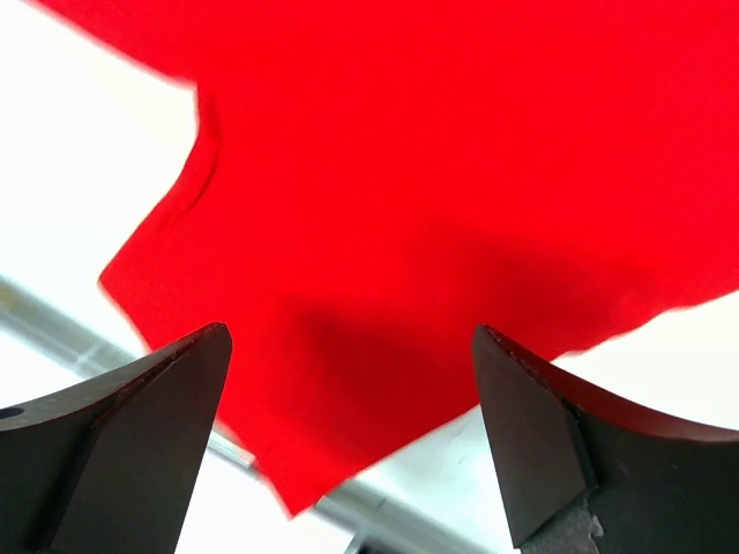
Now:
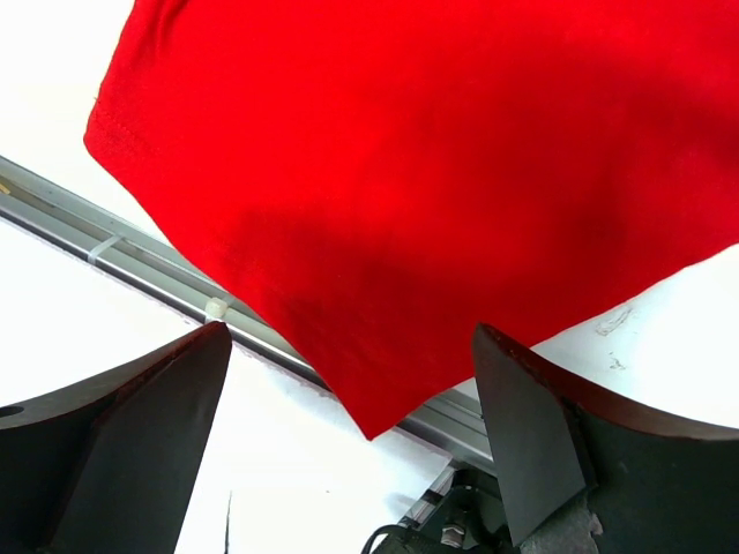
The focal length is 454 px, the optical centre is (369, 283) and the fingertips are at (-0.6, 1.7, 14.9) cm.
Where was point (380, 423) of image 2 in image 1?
[301, 502]
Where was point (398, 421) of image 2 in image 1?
[318, 500]
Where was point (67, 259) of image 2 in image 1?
[55, 363]
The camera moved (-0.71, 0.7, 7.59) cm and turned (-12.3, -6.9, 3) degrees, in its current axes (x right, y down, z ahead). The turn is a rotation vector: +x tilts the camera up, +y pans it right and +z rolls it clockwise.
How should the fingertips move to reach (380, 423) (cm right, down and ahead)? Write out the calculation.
In image 1: (301, 502)
Lens distortion: small, but the parallax is too slight for a reliable depth
Depth by eye ≈ 18.7 cm
Right of the camera = (x - centre x) · depth / focal length = (380 - 369) · 18.7 / 454 = 0.5 cm
Down from the camera = (y - centre y) · depth / focal length = (423 - 283) · 18.7 / 454 = 5.8 cm
Offset = (right, down, depth) - fingertips = (0.5, 5.8, 18.7) - (-0.6, 1.7, 14.9) = (1.1, 4.1, 3.8) cm
Is that point where the fingertips would close? no
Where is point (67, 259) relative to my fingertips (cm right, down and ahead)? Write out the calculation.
In image 1: (55, 363)
Lens distortion: small
With the camera's turn undone = (55, 363) rotated by (12.3, 6.9, -3) degrees = (136, 276)
Parallax in x = 136 - 67 = 69 px
Pixels from centre = 136 - 369 = -233 px
Depth = (focal length · move right - pixels from centre · move ahead) / parallax = (454 · (-0.71) - (-233) · 7.59) / 69 = (-322.34 - (-1768.47)) / 69 = 1446.13 / 69 = 21.0 cm
Right of the camera ≈ -14.2 cm
Down from the camera ≈ -1.2 cm
Offset = (right, down, depth) - fingertips = (-14.2, -1.2, 21.0) - (-0.6, 1.7, 14.9) = (-13.6, -2.9, 6.1) cm
Is that point where the fingertips would close? no
